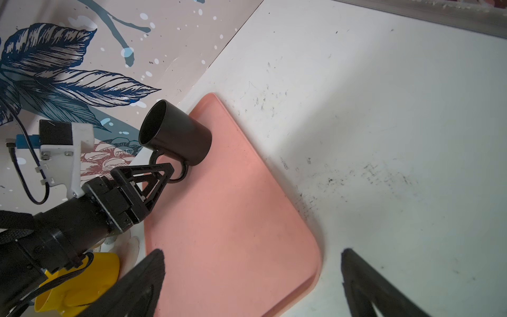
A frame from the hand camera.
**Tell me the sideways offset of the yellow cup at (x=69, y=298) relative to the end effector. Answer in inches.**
11.8 in left

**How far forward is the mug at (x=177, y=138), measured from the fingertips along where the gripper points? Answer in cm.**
20.9 cm

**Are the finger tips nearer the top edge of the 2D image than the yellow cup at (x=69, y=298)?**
yes

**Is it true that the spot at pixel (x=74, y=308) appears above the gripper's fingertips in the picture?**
no

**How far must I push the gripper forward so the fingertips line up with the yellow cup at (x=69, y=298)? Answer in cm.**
10.3 cm

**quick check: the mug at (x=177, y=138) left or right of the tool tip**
left

